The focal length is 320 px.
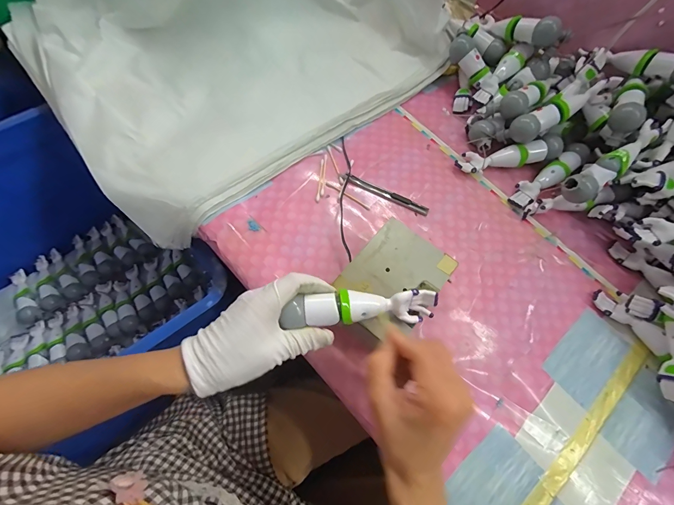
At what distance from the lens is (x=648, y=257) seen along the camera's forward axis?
425 millimetres

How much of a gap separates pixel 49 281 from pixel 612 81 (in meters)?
1.086

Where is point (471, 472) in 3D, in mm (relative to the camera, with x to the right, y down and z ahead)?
(133, 217, 317)

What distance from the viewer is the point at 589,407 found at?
1.138 feet

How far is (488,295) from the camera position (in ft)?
1.299

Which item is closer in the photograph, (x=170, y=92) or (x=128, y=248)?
(x=170, y=92)

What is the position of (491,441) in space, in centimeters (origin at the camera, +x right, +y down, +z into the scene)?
(15.6, 19.2, 32.6)

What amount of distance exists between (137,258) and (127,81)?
1.298 feet

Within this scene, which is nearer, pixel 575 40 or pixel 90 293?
pixel 575 40

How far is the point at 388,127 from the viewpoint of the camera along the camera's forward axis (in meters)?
0.500

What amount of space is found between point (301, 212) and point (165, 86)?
323mm

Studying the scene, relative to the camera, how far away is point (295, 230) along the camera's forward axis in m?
0.414

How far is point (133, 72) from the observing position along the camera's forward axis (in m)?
0.513

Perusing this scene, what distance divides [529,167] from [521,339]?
0.259 meters

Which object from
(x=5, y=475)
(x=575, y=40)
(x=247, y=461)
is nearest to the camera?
(x=5, y=475)

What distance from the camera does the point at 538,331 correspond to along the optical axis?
14.89 inches

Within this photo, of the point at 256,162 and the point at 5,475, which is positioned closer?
the point at 5,475

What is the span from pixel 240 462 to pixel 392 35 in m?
0.702

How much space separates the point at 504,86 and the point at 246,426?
620 millimetres

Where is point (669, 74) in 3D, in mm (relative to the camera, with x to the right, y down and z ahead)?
(424, -226, 410)

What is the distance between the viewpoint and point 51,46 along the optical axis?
1.635ft

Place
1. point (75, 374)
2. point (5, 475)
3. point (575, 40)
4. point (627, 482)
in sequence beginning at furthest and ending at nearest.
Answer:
point (575, 40) → point (627, 482) → point (75, 374) → point (5, 475)

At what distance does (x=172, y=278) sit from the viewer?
72.8 cm
